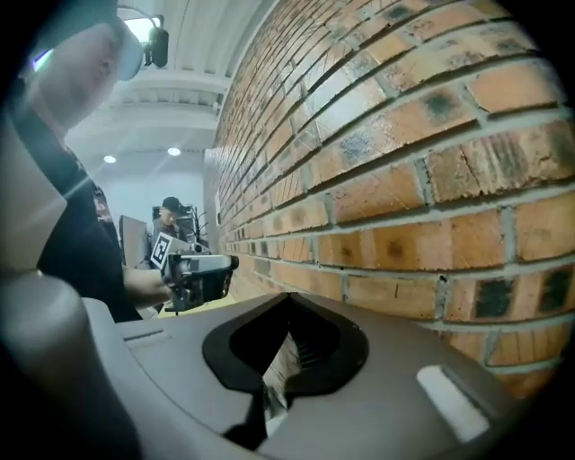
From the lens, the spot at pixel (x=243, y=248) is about 58.7 cm away.
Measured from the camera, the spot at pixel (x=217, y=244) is 142.7 cm away.
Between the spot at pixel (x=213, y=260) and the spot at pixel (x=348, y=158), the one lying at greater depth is the spot at pixel (x=213, y=260).
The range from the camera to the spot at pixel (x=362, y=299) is 16.0 cm.
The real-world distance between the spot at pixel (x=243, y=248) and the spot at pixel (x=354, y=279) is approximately 51.2 cm.
